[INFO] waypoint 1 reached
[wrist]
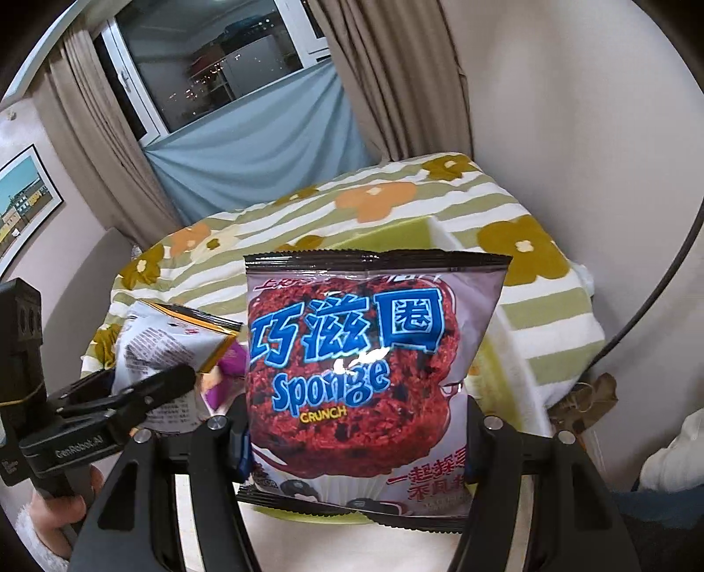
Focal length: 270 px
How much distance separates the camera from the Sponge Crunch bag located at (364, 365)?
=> About 77 millimeters.
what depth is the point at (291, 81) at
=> About 1001 millimeters.
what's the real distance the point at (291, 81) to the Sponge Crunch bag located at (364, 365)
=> About 1492 millimeters.
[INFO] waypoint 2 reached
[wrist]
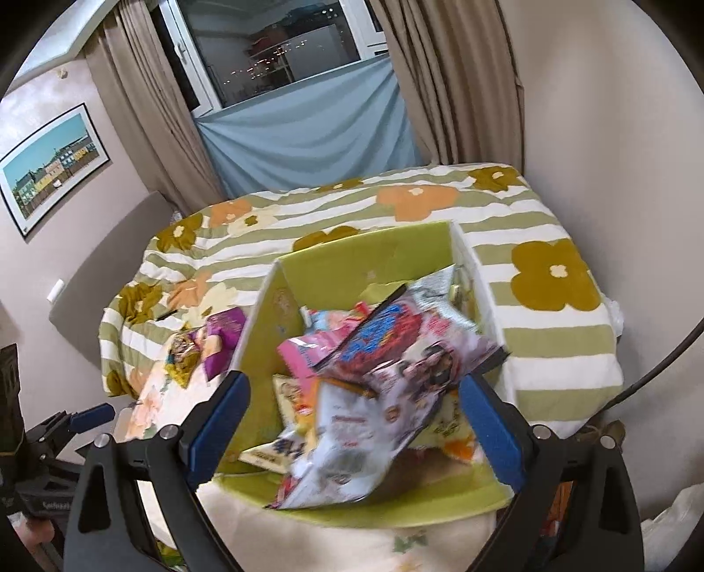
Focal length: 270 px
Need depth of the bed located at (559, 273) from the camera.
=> About 539 millimeters.
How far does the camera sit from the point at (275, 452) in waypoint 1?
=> About 72 millimeters.
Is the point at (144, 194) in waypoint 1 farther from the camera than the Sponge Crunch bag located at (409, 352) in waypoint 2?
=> Yes.
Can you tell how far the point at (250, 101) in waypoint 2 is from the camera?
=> About 1130 millimeters.
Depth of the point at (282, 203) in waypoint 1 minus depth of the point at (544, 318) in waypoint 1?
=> About 671 millimeters.
